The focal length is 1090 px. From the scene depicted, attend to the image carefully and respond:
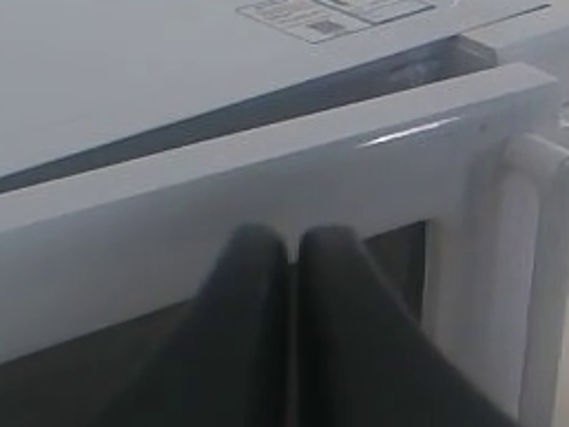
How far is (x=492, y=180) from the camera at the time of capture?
490 millimetres

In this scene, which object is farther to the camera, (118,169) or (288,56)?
(288,56)

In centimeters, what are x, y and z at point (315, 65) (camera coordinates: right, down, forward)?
(1.5, -7.0, 51.3)

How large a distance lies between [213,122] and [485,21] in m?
0.184

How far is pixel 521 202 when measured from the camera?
485mm

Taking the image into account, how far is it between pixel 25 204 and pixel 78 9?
22.0 centimetres

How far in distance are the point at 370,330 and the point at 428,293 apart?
1.416 ft

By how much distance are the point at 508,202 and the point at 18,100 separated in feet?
0.724

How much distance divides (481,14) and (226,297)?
1.657 ft

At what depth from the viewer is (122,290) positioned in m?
0.412

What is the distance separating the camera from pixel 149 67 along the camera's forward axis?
50.9 cm

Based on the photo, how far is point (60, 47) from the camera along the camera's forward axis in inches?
20.91

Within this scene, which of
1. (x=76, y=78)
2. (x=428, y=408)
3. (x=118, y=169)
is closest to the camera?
(x=428, y=408)

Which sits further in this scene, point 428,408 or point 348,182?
point 348,182

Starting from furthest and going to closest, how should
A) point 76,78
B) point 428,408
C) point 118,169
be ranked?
1. point 76,78
2. point 118,169
3. point 428,408

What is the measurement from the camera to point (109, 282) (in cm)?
40.6

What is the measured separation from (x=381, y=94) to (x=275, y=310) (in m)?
0.441

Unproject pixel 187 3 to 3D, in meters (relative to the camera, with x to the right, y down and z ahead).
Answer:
(-0.054, -0.116, 0.595)

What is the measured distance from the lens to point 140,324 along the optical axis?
0.429 meters

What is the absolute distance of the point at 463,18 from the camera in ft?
1.884

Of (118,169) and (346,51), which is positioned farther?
(346,51)

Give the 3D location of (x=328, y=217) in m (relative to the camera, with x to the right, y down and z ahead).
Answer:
(0.018, 0.002, 0.451)

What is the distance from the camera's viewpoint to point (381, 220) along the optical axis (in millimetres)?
469
